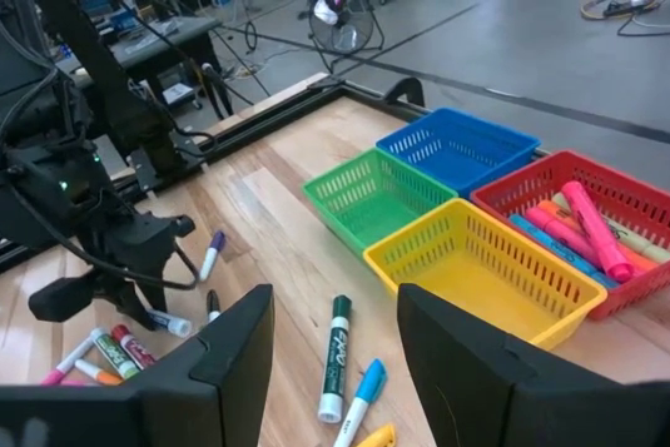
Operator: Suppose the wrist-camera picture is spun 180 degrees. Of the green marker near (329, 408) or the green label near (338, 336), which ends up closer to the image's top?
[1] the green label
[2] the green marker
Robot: [2] the green marker
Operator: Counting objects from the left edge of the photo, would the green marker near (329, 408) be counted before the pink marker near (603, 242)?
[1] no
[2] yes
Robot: [2] yes
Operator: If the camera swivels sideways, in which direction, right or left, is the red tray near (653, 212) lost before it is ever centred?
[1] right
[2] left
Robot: [2] left
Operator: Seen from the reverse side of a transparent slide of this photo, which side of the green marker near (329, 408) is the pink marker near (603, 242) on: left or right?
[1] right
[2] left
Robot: [2] left
